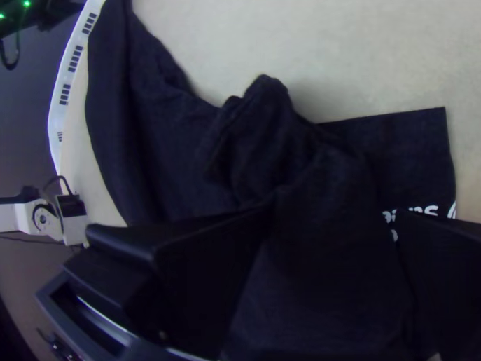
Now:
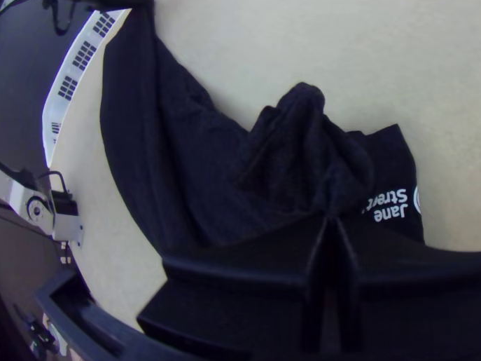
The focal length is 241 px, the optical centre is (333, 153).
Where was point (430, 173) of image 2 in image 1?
[468, 93]
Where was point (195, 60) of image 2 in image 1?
[171, 18]
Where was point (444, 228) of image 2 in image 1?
out of view
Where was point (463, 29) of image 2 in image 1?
out of view
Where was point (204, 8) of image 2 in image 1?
out of view
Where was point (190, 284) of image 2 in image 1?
on the gripper
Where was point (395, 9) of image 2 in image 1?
out of view
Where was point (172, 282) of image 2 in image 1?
on the gripper
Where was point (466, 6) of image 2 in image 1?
out of view
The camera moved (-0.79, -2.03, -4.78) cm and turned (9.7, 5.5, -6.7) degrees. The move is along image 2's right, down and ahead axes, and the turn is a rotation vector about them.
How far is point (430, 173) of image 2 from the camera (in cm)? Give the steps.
Same point in image 1: (468, 93)
Lens distortion: too large to triangulate
Estimated depth ≈ 17.6 cm
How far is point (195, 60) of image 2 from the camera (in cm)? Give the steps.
Same point in image 1: (171, 18)
Lens distortion: too large to triangulate
Estimated depth ≈ 22.9 cm
